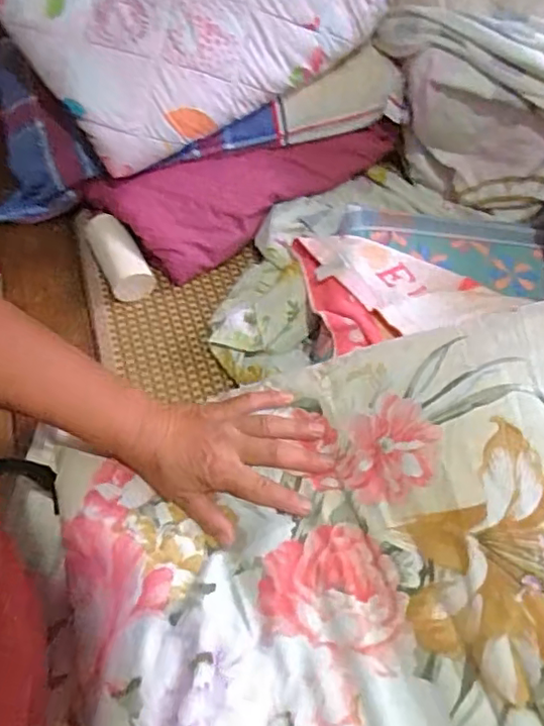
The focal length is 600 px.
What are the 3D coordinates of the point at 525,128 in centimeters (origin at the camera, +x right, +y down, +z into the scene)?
(31.8, -29.6, 75.7)

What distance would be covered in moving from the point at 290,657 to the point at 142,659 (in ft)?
0.339

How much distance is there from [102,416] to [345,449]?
0.641 feet

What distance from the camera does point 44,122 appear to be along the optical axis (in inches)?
32.91

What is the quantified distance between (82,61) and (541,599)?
0.733 metres

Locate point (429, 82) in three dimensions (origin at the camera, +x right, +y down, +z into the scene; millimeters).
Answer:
(215, -385, 809)

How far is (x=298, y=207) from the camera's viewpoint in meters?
0.847

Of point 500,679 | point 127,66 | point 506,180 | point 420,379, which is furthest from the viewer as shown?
point 506,180

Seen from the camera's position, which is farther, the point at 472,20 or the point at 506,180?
the point at 506,180

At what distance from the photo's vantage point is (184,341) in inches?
30.82

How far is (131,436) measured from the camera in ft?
1.550

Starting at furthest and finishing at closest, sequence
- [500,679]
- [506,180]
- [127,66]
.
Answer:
[506,180] > [127,66] > [500,679]

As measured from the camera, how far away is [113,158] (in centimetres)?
75.2

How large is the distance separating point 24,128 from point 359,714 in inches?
31.76

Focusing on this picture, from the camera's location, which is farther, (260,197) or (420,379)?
(260,197)

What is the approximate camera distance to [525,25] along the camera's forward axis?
2.341 feet

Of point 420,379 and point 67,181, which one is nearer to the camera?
point 420,379

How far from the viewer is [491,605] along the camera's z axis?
0.414 m

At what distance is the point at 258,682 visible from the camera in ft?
1.425

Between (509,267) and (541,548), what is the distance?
406 mm

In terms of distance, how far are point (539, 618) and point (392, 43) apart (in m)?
0.753

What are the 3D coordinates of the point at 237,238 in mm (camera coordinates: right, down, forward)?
(-48, -171, 812)

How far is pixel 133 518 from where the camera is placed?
493 millimetres
